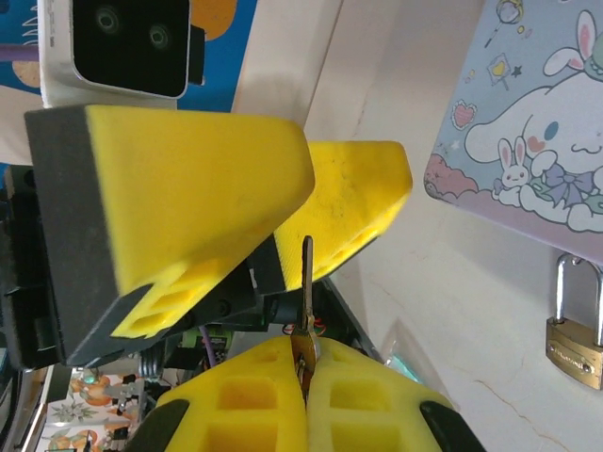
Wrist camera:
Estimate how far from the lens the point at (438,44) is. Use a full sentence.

Measured from the camera, the point at (438,44) is 36.0 cm away.

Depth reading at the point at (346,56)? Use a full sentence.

The estimated depth of the point at (346,56) from the camera is 56.3 cm.

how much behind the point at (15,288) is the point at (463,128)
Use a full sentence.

The camera's distance to the point at (463,128) is greater than its distance to the point at (15,288) by 10.9 cm.

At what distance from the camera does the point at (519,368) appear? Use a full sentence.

The z-distance from the camera to the point at (519,368) is 23.1 cm.

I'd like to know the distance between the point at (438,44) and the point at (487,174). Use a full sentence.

Going straight from the point at (438,44) to the point at (487,174) covers 23.3 cm.

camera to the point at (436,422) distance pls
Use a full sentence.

The camera is separated from the point at (436,422) by 5.7 cm.

